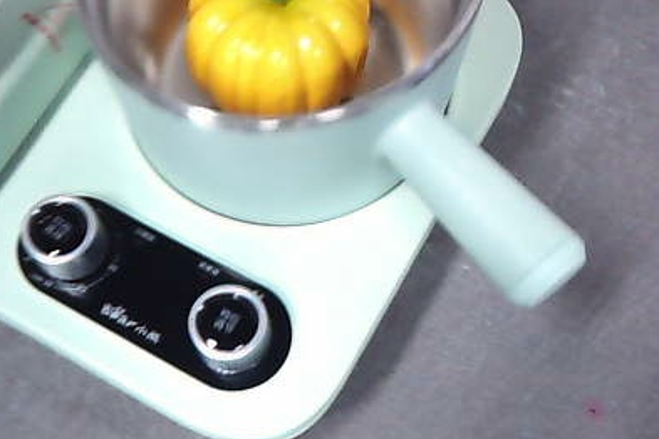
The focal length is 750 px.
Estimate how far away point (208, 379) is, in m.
0.319
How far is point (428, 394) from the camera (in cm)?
36.7
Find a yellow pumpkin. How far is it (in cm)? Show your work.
Location: (277, 27)
Edge pixels: (189, 20), (368, 28)
Size in the image = √((368 - 189)² + (28 - 20)²) = 179 px
Physical size ≈ 7.4 cm
Distance from the camera = focal length × physical size / size in the image = 750 × 7.4 / 179 = 31.0 cm
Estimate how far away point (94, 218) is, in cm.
32.4
